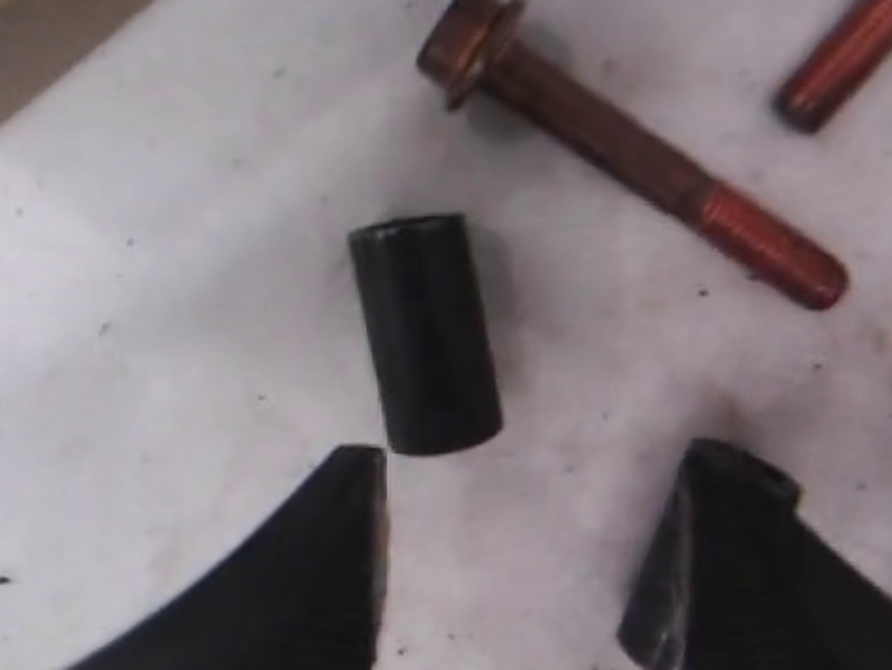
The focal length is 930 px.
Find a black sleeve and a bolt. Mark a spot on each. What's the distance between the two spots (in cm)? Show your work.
Black sleeve: at (426, 329), depth: about 13.6 cm
Bolt: at (631, 145), depth: about 14.3 cm
Difference in the image plane: about 4.1 cm
Depth difference = 14.3 - 13.6 = 0.7 cm
Total distance = sqrt(difference in the image plane^2 + depth difference^2) = sqrt(4.1^2 + 0.7^2) = 4.2 cm
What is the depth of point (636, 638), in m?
0.144
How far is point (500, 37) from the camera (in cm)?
13.7
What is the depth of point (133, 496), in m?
0.151
